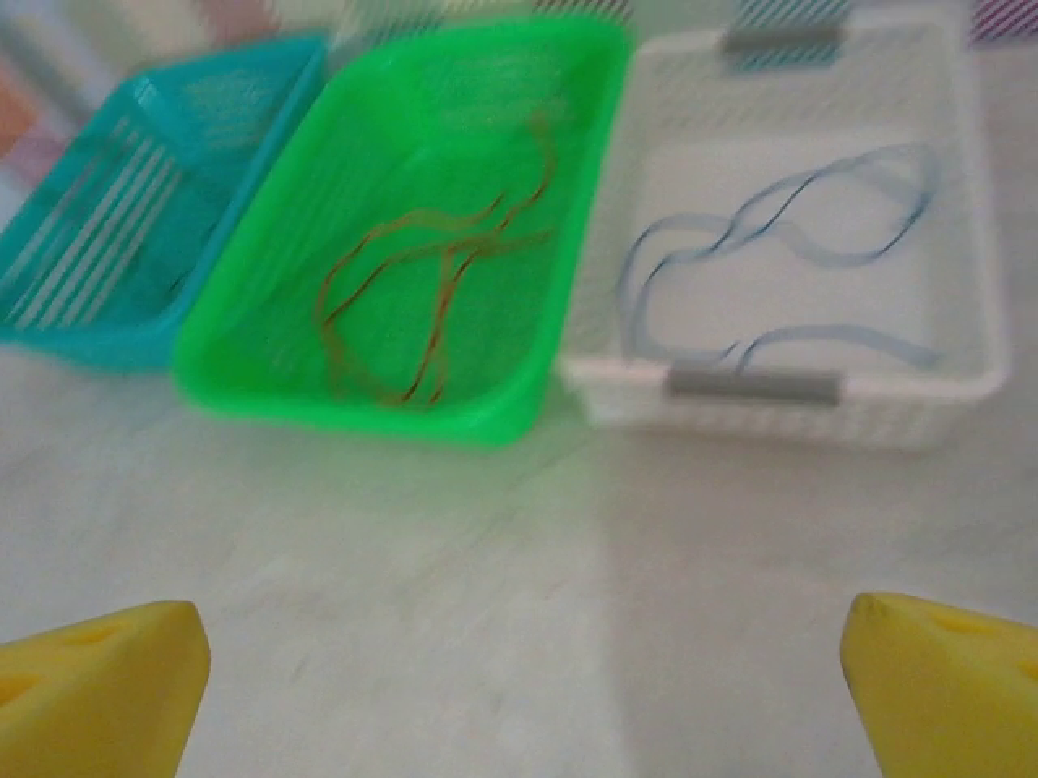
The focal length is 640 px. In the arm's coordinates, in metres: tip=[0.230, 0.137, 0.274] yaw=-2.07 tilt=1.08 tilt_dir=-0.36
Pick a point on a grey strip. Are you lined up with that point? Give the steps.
Grey strip: pixel (805, 388)
Spot straight below the gripper: (664, 768)
Gap right in the image ≈ 0.091 m
Gap up in the image ≈ 0.146 m
Image right, in the arm's axes = (cos(yaw), sin(yaw)) = (cos(-2.07), sin(-2.07)) = (-0.479, -0.878)
Image up, in the arm's axes = (-sin(yaw), cos(yaw)) = (0.878, -0.479)
Move = gap right × image right + gap up × image up = 0.091 × (-0.479, -0.878) + 0.146 × (0.878, -0.479) = (0.085, -0.150) m
Target = tip + move = (0.230, 0.137) + (0.085, -0.150) = (0.315, -0.013) m
Length of the move = √(0.085² + (-0.150)²) = 0.172 m
Lined up (within 0.02 m)? 0.172 ≥ 0.02, so no
